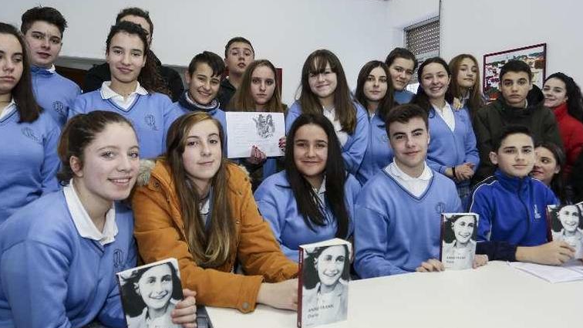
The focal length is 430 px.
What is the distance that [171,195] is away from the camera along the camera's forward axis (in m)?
1.67

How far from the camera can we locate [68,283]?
136cm

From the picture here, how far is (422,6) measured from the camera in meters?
6.54

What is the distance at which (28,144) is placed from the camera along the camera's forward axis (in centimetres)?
199

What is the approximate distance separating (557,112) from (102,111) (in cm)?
347

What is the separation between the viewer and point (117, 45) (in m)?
2.41

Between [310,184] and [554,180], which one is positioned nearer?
[310,184]

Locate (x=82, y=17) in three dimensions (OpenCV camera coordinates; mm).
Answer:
(-2528, -1773, 5279)

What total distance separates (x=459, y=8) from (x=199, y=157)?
537cm

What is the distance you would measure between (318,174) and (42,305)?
1363 millimetres

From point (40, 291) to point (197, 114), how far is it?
884mm

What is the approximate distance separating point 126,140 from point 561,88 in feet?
11.4

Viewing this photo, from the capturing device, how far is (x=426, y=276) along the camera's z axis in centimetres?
163

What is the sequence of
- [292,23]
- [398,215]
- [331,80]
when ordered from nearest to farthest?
[398,215]
[331,80]
[292,23]

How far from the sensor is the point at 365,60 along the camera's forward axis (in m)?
7.25

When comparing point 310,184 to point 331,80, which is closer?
point 310,184

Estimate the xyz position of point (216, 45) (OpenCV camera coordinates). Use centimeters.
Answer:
(-105, -166, 602)

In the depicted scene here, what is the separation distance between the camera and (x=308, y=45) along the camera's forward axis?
264 inches

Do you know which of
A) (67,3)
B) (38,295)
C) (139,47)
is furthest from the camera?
(67,3)

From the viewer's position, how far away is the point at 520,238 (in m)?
2.16

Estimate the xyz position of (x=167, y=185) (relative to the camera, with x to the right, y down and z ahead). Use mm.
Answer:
(-478, 84, 1670)

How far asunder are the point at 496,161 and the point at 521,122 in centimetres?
84

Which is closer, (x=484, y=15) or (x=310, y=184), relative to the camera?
(x=310, y=184)
